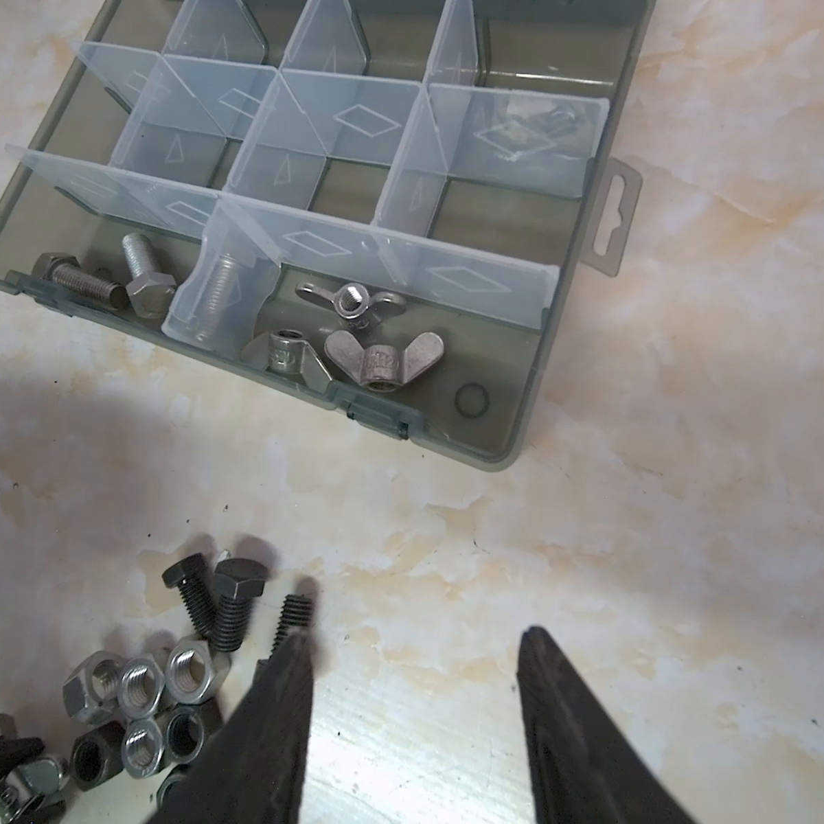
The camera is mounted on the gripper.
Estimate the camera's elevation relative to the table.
20.7 cm

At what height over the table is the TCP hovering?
10.6 cm

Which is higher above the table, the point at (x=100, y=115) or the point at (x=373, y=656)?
The point at (x=100, y=115)

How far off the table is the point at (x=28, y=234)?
3.4 cm

